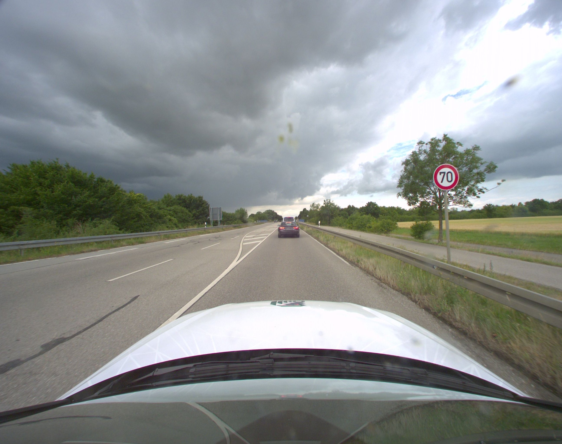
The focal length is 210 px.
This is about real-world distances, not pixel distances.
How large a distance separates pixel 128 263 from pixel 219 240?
8655mm

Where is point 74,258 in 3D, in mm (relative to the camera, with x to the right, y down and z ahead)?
(-9055, 1609, 9070)

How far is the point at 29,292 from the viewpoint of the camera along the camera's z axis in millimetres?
4558

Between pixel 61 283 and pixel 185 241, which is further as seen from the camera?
pixel 185 241

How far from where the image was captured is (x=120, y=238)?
1341cm

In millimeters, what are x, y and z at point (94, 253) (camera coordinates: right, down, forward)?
(-9490, 1612, 10468)

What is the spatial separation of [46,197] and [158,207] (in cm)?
1944

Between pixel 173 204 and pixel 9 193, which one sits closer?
pixel 9 193

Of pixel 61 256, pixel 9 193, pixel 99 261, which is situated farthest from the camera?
pixel 9 193

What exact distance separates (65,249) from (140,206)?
16028 millimetres

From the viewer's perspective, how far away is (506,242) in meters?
15.4

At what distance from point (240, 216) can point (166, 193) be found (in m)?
21.1

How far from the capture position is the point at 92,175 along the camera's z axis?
62.6ft

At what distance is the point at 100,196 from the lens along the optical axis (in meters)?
18.7

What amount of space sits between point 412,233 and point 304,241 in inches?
354

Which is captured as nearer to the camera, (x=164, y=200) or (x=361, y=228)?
(x=361, y=228)

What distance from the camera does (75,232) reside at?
44.8ft

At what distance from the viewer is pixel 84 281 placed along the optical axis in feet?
17.9

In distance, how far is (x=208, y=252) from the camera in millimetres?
9895

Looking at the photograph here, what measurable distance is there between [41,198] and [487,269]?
2654cm

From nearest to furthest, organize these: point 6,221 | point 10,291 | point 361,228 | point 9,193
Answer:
point 10,291 < point 6,221 < point 9,193 < point 361,228

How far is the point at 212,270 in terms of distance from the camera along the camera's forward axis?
645cm

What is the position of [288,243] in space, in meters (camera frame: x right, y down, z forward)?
(0.21, 1.43, 13.15)
